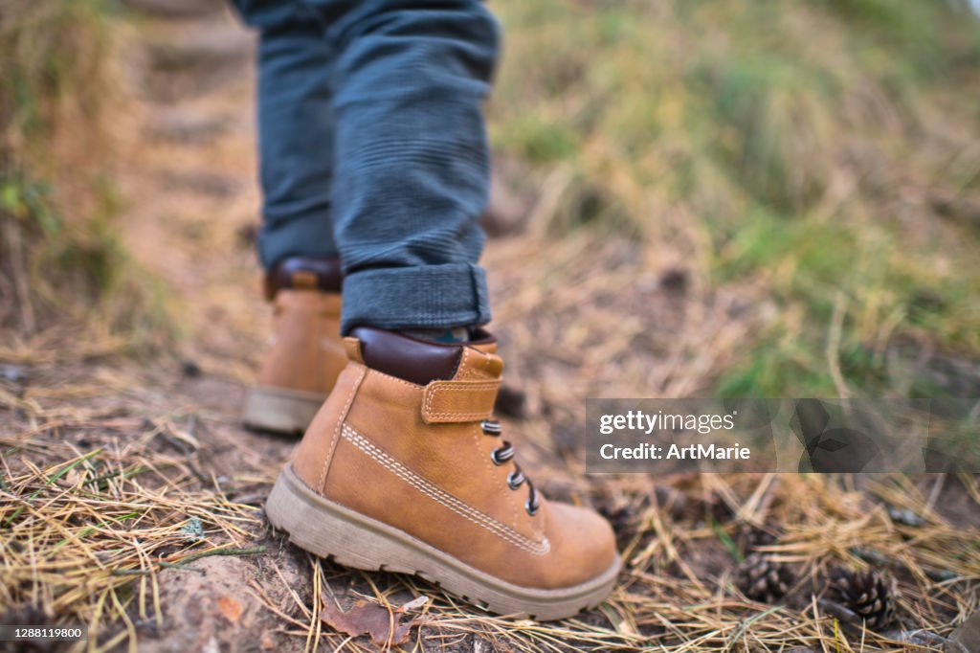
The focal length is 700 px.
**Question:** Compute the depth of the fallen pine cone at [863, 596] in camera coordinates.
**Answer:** 40.2 centimeters.

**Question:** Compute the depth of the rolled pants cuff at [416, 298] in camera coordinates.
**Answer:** 37.3 centimeters.

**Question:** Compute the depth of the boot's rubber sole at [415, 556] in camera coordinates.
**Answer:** 38.9 centimeters.

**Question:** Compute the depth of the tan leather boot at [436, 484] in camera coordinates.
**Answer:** 39.1 centimeters.

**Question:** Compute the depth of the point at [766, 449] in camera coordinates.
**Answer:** 58.6 centimeters.

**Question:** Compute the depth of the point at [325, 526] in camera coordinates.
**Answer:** 37.5 centimeters.

